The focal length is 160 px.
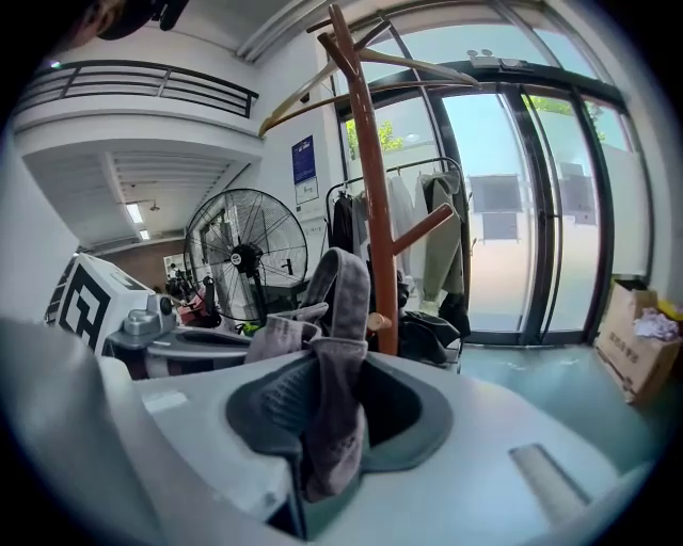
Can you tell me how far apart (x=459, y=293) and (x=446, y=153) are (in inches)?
43.65

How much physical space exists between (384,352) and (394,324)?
51 millimetres

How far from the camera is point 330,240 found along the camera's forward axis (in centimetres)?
133.0

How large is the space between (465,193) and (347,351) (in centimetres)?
113.1

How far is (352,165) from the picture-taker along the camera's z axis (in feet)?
4.612

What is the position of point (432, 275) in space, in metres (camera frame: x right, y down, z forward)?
(0.449, 0.012, 0.745)

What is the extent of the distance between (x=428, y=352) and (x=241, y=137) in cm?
248.4

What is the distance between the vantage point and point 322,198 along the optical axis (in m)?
1.317

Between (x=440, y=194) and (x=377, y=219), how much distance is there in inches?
28.62

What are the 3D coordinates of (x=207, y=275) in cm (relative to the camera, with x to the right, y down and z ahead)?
(-216.5, 3.8, 213.5)

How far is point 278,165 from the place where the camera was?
1.508 meters

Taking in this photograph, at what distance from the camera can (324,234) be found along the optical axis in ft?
4.560

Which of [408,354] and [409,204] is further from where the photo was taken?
[409,204]

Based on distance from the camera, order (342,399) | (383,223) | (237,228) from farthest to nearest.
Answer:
(237,228), (383,223), (342,399)

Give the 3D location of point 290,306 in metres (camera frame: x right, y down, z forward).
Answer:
(-0.450, 0.289, 1.340)

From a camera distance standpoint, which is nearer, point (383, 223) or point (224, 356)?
point (224, 356)

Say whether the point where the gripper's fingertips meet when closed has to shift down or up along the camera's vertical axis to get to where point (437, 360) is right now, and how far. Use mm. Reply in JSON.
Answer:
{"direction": "down", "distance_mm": 94}

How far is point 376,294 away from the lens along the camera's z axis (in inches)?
8.70

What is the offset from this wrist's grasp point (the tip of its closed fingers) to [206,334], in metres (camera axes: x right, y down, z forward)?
(-0.121, 0.004, 0.013)

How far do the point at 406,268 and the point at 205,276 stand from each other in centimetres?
284.6

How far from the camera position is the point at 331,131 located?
1225 mm

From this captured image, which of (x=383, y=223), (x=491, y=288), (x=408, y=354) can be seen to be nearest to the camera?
(x=383, y=223)

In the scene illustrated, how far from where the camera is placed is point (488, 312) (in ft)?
3.603

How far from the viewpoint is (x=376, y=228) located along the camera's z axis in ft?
0.656

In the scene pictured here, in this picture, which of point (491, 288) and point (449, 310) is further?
point (491, 288)

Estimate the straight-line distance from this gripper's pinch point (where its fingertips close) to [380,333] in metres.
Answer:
0.143

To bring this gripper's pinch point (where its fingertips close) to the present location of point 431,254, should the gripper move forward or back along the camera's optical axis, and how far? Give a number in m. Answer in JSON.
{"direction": "forward", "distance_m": 0.626}
